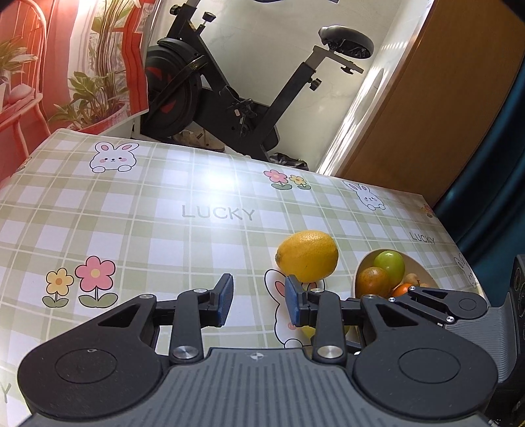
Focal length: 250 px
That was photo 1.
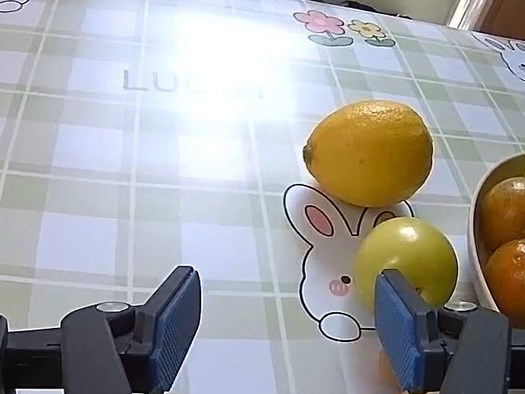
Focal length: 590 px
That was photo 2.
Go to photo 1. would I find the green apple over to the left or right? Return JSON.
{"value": "right"}

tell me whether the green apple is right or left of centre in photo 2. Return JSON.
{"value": "right"}

